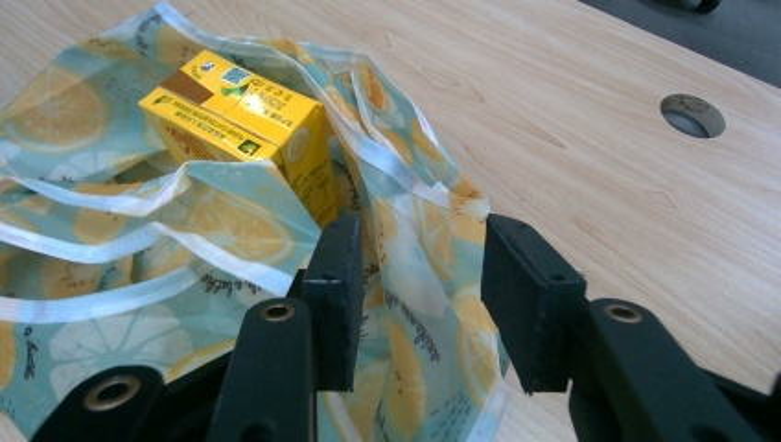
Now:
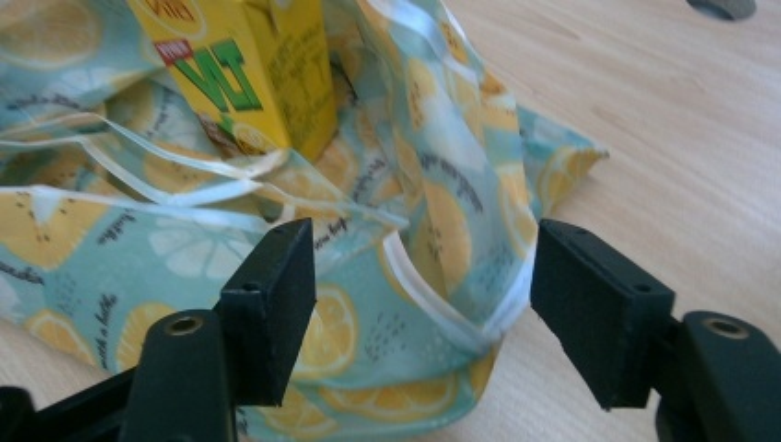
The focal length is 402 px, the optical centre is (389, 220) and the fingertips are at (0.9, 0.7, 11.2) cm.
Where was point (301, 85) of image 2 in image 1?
[307, 207]
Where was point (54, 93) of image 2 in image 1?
[61, 175]
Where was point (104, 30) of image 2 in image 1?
[112, 115]
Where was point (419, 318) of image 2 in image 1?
out of view
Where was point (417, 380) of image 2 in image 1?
out of view
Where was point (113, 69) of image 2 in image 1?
[117, 152]
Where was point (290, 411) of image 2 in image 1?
out of view
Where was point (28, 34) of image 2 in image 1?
[41, 119]
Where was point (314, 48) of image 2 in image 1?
[320, 178]
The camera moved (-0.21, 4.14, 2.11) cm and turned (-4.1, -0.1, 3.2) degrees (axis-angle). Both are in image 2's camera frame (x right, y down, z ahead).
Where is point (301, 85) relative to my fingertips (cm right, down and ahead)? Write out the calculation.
Same point in image 1: (307, 207)
Lens distortion: small
With the camera's turn undone = (307, 207) rotated by (4.1, 0.1, -3.2) degrees = (306, 183)
Disparity in y = 183 − 85 = 98 px
Pixels from centre = 183 − 220 = -37 px
Depth = (focal length × move down − pixels from centre × move ahead) / disparity = (402 × 4.14 − (-37) × 2.11) / 98 = (1664.28 − (-78.07)) / 98 = 1742.35 / 98 = 17.8 cm
Right of the camera = (x − centre x) × depth / focal length = (301 − 389) × 17.8 / 402 = -3.9 cm
Down from the camera = (y − centre y) × depth / focal length = (85 − 220) × 17.8 / 402 = -6.0 cm
Offset = (right, down, depth) − fingertips = (-3.9, -6.0, 17.8) − (0.9, 0.7, 11.2) = (-4.8, -6.7, 6.6) cm
Between the fingers? no
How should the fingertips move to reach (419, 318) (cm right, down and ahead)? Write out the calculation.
Same point in image 1: out of view, so can't triangulate
Estimated depth ≈ 14.0 cm
Right of the camera = (x − centre x) × depth / focal length = (419 − 389) × 14.0 / 402 = 1.0 cm
Down from the camera = (y − centre y) × depth / focal length = (318 − 220) × 14.0 / 402 = 3.4 cm
Offset = (right, down, depth) − fingertips = (1.0, 3.4, 14.0) − (0.9, 0.7, 11.2) = (0.1, 2.7, 2.8) cm
Between the fingers? no
